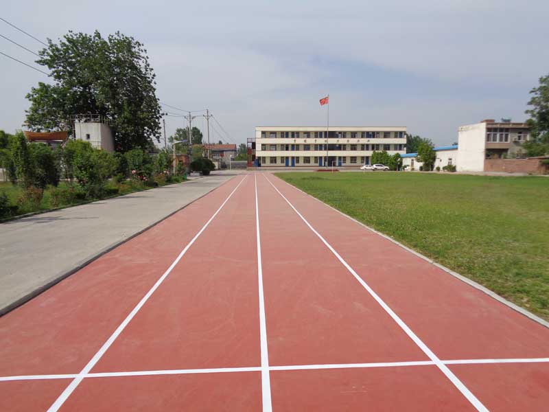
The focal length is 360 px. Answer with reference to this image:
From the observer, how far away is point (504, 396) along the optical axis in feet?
11.1

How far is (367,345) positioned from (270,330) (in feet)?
4.08

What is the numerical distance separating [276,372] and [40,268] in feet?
19.9

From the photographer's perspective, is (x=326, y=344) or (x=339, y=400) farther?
(x=326, y=344)

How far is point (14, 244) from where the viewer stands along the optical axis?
376 inches

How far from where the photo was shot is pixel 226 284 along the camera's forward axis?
646cm

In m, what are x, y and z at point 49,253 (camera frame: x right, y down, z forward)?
(-5.43, 1.13, 8.61)

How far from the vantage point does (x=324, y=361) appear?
398 centimetres

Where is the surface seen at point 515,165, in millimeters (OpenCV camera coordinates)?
(35069, -5836, 51969)

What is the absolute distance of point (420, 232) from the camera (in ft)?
36.4

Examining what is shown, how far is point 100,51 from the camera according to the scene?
38.7 metres

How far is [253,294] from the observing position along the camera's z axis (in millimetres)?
5980

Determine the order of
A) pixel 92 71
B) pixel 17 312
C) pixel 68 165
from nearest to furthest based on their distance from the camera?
pixel 17 312, pixel 68 165, pixel 92 71

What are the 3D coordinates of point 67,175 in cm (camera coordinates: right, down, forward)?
(-1400, -207, 2419)

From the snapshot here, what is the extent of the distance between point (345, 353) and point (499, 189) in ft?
96.6

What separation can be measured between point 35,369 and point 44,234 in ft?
27.2

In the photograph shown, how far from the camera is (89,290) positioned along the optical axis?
6289 mm

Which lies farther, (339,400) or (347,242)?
(347,242)

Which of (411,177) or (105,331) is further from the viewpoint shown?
(411,177)

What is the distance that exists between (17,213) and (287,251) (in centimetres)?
1217

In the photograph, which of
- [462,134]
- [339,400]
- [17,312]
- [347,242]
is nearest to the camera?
[339,400]

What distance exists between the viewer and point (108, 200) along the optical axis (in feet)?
69.0

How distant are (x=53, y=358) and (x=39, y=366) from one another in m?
0.17
